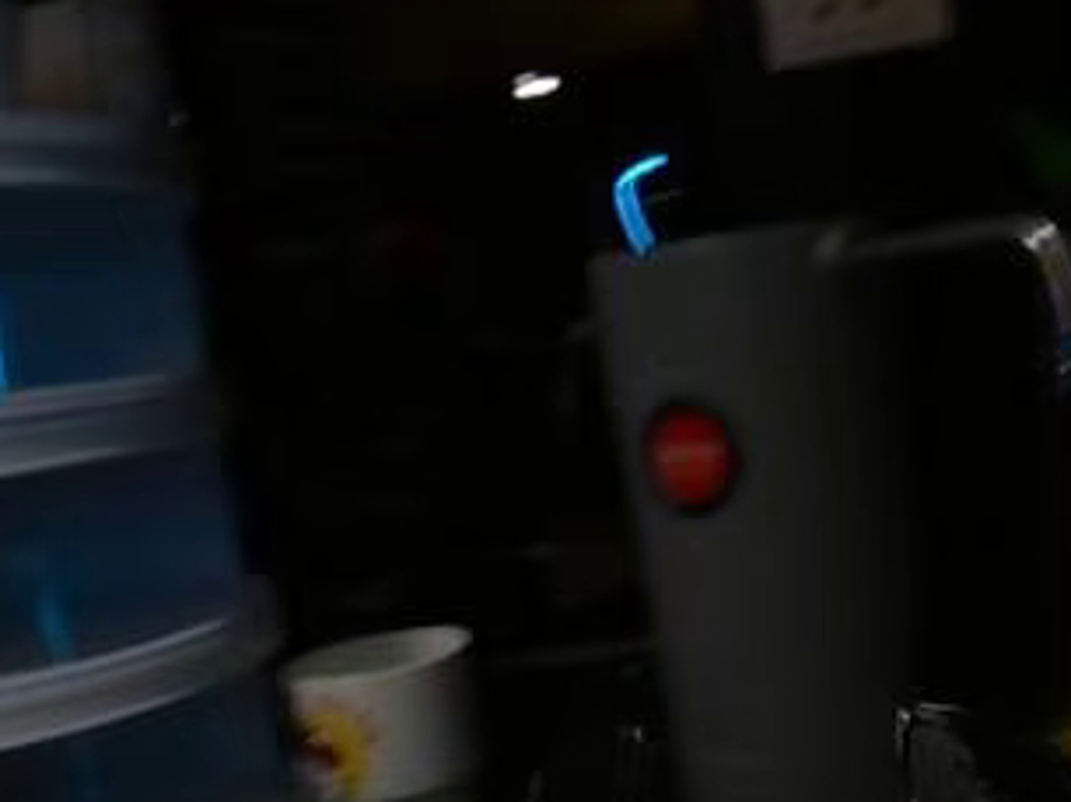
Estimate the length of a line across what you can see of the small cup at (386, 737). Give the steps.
Actual size ~ 7.5 cm
Edges: (307, 745), (478, 729)
Apparent size = sqrt((478 - 307)**2 + (745 - 729)**2) = 172 px
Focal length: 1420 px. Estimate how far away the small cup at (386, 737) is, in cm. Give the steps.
Depth = focal length * actual size / apparent size = 1420 * 7.5 / 172 = 61.9 cm
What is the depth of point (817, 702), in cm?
57.0
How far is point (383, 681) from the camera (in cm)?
61.0
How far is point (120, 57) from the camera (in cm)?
60.7
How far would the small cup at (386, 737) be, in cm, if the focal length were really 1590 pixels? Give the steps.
Depth = focal length * actual size / apparent size = 1590 * 7.5 / 172 = 69.3 cm
